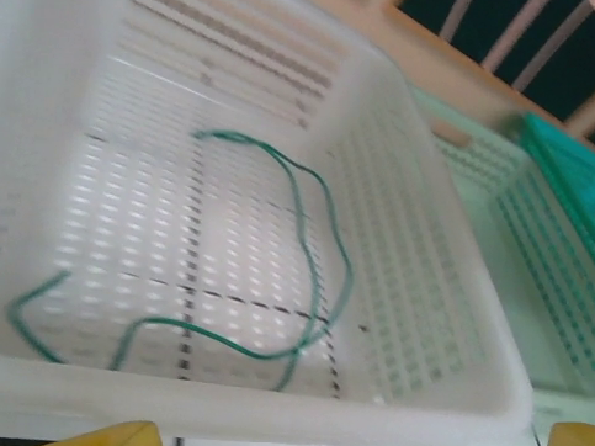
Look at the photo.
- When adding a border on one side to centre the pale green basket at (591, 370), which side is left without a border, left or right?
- Left
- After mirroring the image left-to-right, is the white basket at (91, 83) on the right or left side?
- Right
